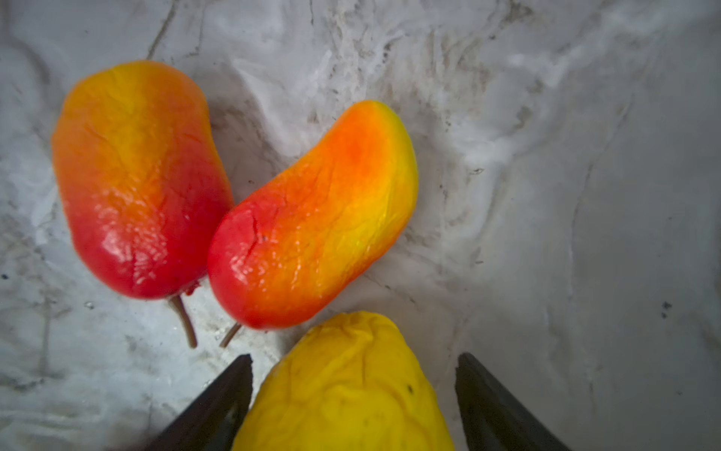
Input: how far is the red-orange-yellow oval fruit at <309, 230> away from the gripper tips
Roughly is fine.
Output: Around 2 in to the red-orange-yellow oval fruit at <309, 230>.
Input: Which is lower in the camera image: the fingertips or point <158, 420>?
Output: Point <158, 420> is lower in the camera image.
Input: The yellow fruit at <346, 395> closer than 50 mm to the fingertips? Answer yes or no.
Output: Yes.
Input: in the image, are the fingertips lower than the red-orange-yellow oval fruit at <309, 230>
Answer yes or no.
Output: Yes.
